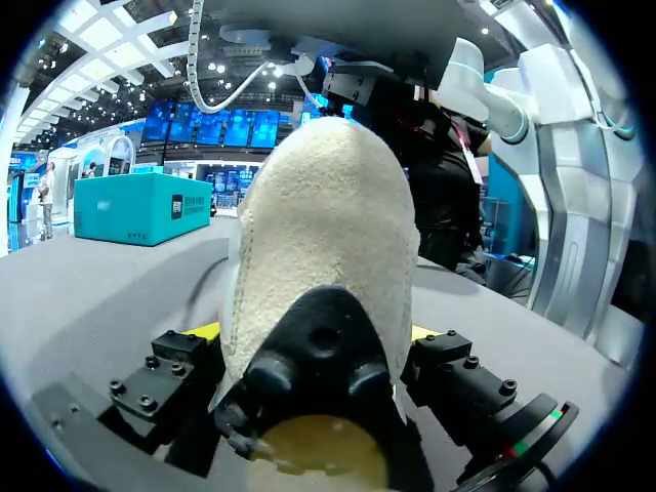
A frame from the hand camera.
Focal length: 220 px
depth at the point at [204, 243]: 402 mm.
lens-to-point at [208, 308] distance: 172 mm.
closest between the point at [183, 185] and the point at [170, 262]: The point at [170, 262].
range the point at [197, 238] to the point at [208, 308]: 339 mm.
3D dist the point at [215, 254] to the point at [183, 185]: 232 mm.
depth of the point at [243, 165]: 4914 mm.
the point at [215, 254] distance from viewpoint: 339 mm.
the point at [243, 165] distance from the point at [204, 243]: 5220 mm.
